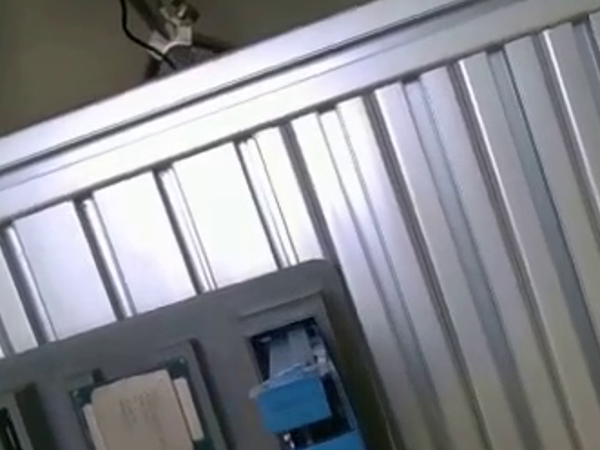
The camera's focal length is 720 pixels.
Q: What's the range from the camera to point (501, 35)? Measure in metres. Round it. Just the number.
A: 0.33
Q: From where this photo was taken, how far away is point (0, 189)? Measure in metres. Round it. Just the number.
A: 0.33
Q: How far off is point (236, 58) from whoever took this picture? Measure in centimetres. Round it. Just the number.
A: 33
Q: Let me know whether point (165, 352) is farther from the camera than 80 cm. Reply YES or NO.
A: NO
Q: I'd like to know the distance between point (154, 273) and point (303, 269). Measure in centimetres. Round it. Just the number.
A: 7
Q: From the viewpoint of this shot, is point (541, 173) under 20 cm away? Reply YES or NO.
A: NO
